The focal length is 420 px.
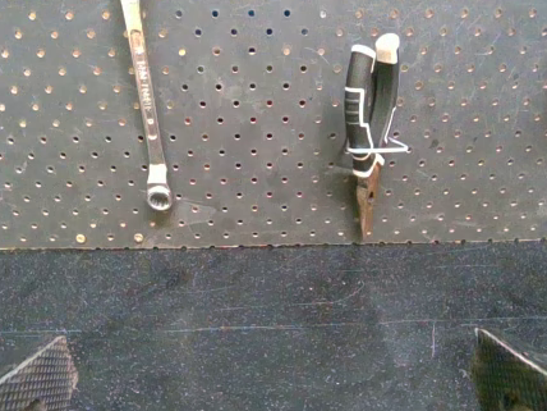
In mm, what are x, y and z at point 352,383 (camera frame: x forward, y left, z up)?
(261, -49, -111)

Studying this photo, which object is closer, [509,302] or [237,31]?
[237,31]

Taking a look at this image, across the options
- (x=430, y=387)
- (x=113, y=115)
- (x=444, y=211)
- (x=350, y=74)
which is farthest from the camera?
(x=444, y=211)

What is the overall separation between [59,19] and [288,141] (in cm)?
19.0

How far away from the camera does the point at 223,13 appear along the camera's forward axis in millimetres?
294

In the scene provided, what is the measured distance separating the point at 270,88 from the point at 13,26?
190mm

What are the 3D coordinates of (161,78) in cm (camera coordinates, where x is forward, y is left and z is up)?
(31.2, 8.5, 9.6)

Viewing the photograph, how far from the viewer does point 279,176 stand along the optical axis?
0.352 meters

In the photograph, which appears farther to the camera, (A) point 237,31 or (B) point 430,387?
(A) point 237,31

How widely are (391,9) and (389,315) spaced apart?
0.223 meters

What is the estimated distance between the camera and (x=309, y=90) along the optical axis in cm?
32.1

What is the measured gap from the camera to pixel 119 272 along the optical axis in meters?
0.349

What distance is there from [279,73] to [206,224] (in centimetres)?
14.4

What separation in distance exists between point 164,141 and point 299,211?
0.428 ft

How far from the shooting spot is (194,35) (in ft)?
0.982

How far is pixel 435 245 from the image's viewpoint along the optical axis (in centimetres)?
38.7

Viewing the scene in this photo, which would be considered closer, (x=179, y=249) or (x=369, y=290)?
(x=369, y=290)

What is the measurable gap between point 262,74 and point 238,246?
6.06 inches

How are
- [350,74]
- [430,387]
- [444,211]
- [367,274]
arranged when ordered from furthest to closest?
[444,211] > [367,274] > [350,74] > [430,387]

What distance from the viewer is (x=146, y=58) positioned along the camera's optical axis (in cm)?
29.8

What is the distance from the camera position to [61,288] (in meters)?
0.329

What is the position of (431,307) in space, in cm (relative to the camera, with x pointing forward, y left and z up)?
(31.8, -12.0, -7.8)

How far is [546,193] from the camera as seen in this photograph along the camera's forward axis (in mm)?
373
